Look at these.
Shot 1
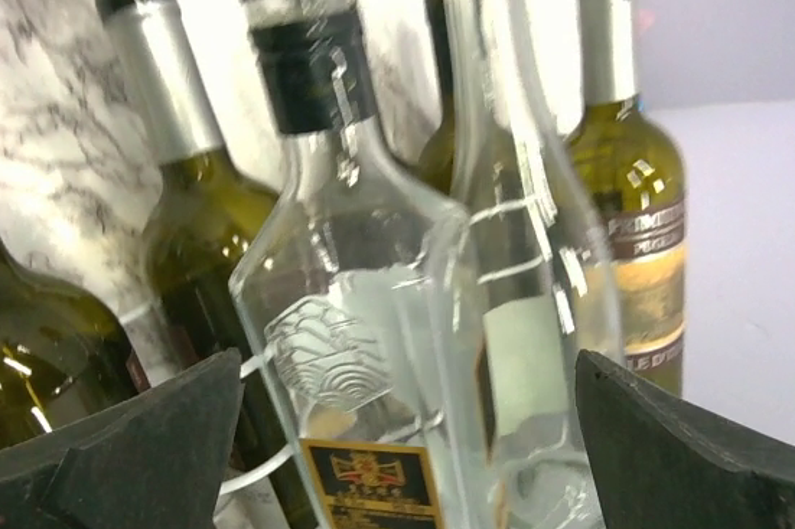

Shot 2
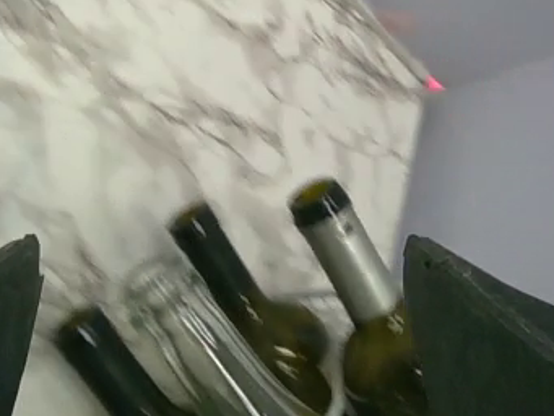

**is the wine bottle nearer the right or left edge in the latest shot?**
right

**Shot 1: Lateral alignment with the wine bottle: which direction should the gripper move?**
right

